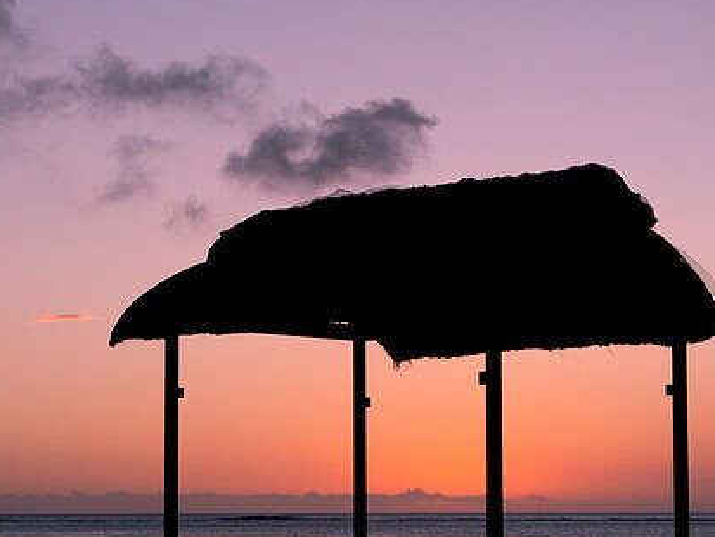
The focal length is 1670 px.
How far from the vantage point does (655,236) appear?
39.2 ft

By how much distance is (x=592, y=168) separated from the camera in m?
11.7

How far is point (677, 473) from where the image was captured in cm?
1246

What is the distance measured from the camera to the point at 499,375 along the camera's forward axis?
1089 cm
